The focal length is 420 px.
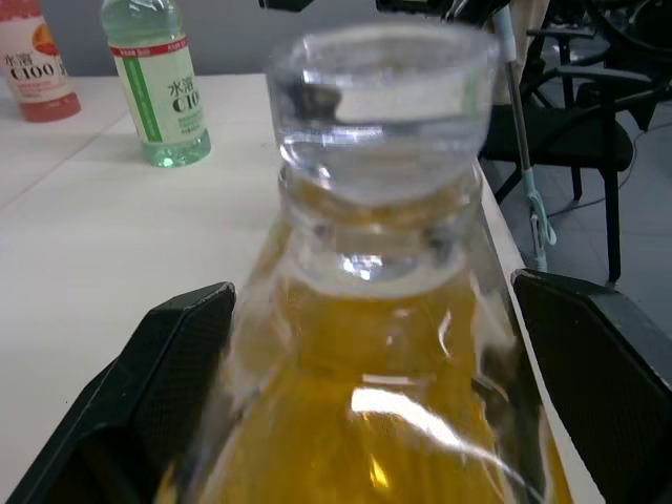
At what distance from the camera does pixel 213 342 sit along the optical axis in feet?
0.275

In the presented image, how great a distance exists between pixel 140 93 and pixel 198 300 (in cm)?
33.0

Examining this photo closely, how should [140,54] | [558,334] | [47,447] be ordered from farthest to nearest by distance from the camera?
[140,54]
[558,334]
[47,447]

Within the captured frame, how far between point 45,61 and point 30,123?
0.241 ft

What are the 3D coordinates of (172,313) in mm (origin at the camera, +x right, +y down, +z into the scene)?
(-28, 11, 74)

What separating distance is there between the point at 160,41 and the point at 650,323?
37.2cm

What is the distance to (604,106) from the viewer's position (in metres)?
1.117

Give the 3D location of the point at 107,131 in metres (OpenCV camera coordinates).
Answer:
(-0.248, -0.133, 0.455)

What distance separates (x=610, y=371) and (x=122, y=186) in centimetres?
37.1

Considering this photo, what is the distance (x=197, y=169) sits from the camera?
1.223 feet

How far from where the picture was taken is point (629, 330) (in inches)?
2.54

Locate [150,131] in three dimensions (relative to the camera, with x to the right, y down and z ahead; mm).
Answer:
(-160, -106, 365)

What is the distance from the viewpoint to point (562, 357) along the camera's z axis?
7.9cm

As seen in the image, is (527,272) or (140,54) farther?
(140,54)

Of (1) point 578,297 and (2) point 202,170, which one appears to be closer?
(1) point 578,297

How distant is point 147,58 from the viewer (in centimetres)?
33.2

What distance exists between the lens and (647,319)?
6.6 cm

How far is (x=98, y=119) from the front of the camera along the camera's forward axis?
0.486m

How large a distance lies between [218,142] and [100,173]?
113 mm

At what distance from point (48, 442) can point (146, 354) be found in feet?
0.054

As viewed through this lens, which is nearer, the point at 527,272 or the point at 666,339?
the point at 666,339

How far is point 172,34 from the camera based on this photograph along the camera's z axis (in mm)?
335

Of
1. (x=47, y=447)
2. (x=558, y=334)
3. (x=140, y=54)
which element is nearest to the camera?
(x=47, y=447)
